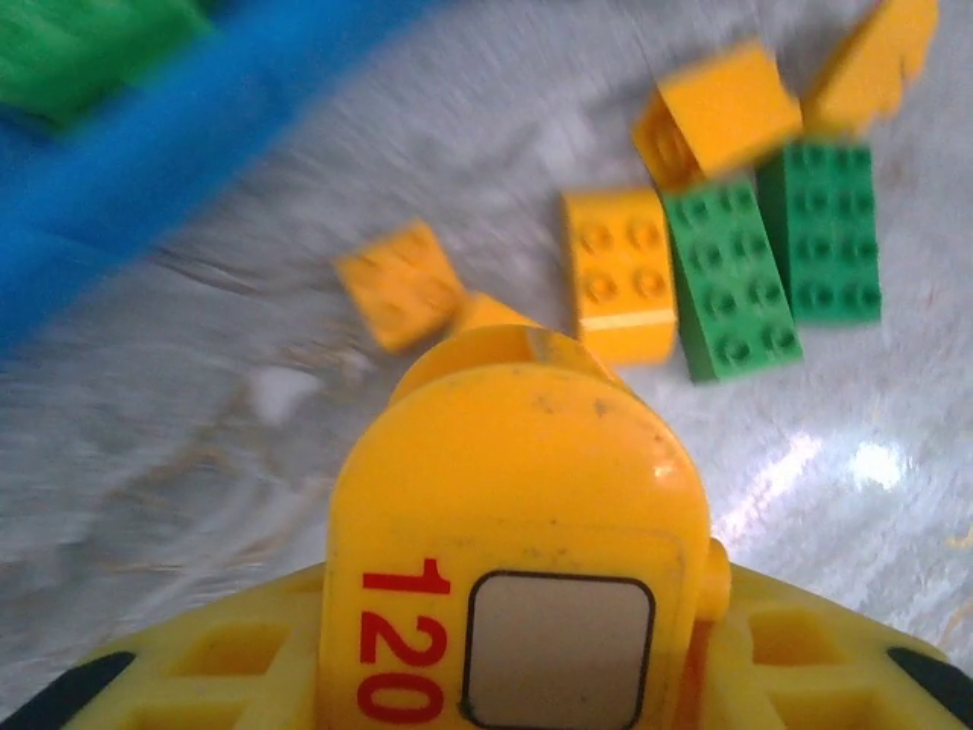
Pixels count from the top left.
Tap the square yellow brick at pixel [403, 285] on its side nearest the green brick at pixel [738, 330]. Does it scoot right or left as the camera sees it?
left
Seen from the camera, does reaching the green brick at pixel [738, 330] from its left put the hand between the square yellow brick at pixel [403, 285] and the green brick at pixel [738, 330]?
yes
